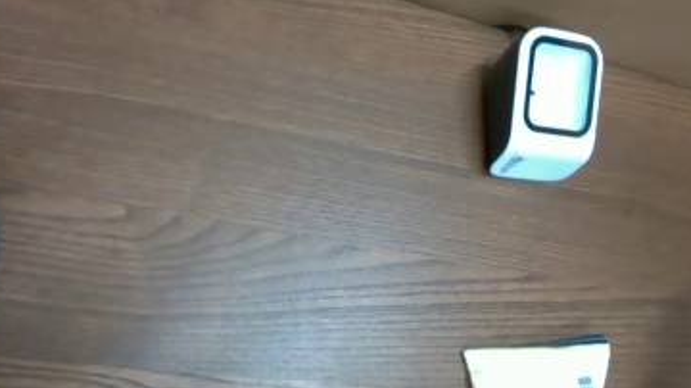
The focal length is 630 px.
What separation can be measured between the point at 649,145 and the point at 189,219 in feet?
1.616

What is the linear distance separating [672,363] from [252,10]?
1.755 ft

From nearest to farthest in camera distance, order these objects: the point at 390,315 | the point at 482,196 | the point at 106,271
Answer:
the point at 106,271
the point at 390,315
the point at 482,196

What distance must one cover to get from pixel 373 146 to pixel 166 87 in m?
0.182

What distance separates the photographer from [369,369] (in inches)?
20.22

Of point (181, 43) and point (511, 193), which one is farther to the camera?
point (511, 193)

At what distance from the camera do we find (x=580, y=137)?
22.06 inches

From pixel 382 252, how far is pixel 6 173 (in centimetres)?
29.6

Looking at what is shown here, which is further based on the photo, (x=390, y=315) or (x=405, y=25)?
(x=405, y=25)

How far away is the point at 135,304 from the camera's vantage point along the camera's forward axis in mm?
484

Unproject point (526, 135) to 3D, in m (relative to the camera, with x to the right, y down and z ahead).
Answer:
(0.162, -0.052, 0.548)

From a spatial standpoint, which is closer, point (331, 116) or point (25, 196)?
point (25, 196)

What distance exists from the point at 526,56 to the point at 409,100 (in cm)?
11.6

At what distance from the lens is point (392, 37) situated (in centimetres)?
61.5

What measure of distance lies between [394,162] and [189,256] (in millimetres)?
200

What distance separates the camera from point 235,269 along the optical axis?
51.1 cm

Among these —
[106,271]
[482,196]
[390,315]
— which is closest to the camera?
[106,271]

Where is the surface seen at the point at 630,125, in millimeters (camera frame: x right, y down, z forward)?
(314, -76, 666)

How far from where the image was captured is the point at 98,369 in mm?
463

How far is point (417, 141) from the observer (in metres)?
0.590

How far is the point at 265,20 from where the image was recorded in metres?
0.584

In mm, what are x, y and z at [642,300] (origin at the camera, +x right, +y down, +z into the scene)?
(306, 109, 608)

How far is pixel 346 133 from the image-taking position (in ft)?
1.878
